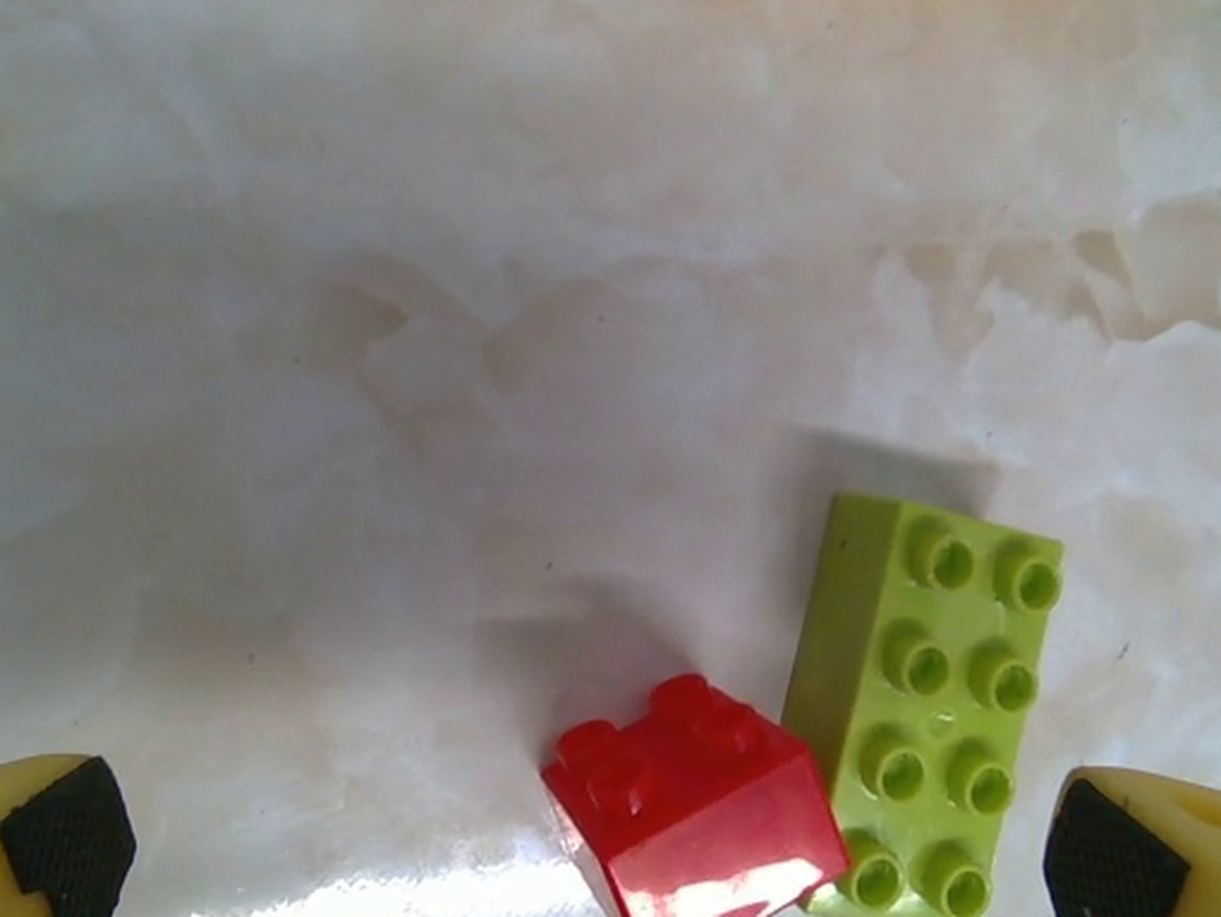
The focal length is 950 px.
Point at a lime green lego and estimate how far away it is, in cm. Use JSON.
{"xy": [913, 690], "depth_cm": 13.9}
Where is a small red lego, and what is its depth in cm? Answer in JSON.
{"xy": [695, 810], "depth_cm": 12.1}
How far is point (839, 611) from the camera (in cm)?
15.0
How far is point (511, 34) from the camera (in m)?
0.14
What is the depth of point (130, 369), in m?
0.13
